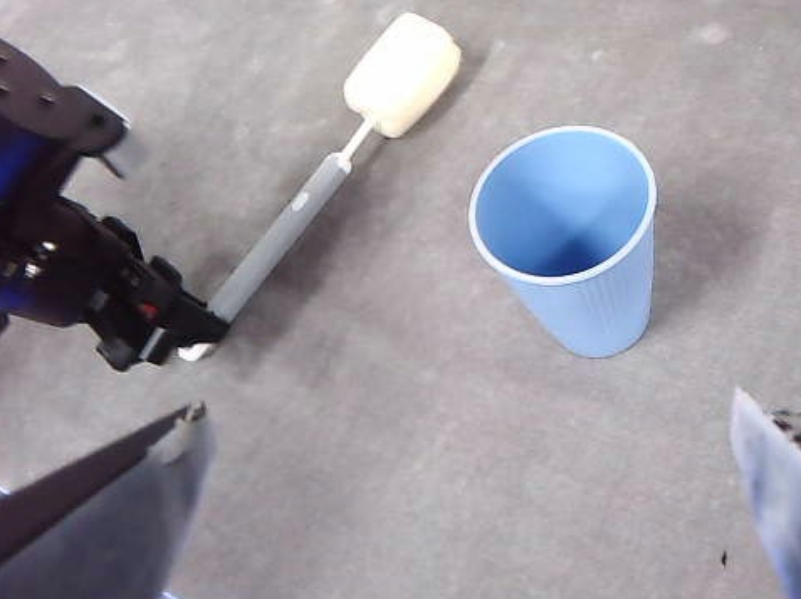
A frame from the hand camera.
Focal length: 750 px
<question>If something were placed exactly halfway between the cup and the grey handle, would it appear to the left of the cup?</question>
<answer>yes</answer>
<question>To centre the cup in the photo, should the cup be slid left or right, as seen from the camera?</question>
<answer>left</answer>
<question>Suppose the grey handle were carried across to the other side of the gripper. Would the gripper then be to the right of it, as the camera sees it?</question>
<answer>no</answer>
